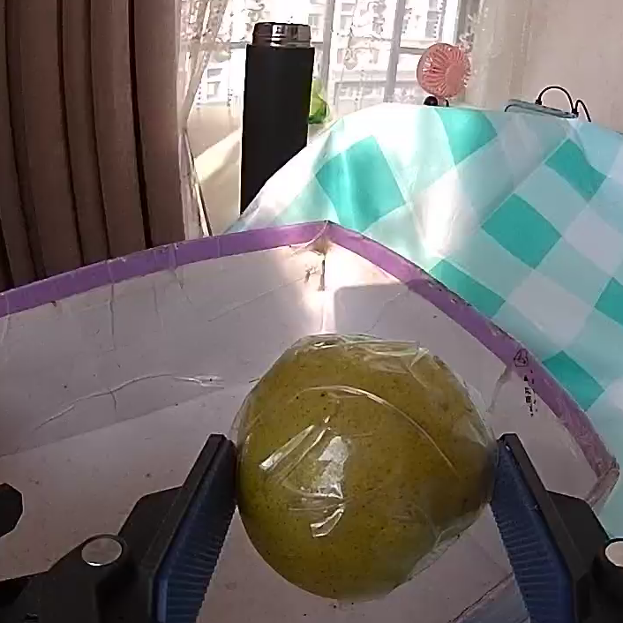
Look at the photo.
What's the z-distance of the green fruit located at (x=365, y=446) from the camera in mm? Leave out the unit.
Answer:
101
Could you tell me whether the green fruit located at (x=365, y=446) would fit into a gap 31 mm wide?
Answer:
No
